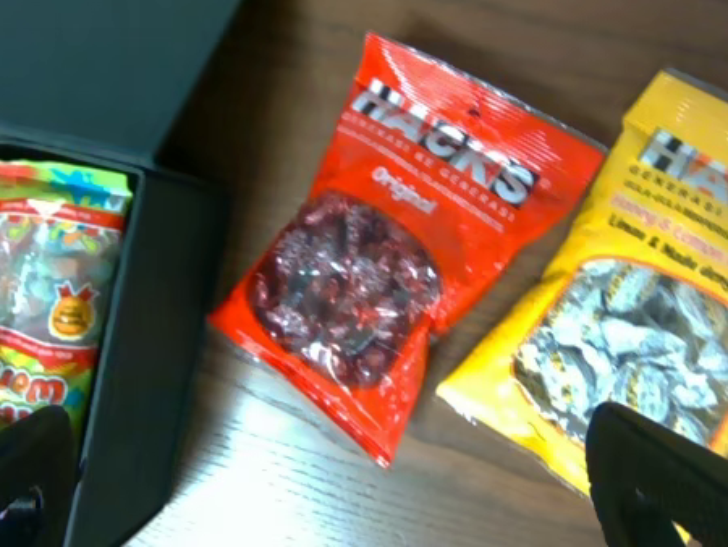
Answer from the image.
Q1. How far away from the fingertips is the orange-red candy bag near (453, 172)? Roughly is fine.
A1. 16 cm from the fingertips.

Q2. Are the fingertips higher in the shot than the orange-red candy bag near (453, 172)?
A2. No.

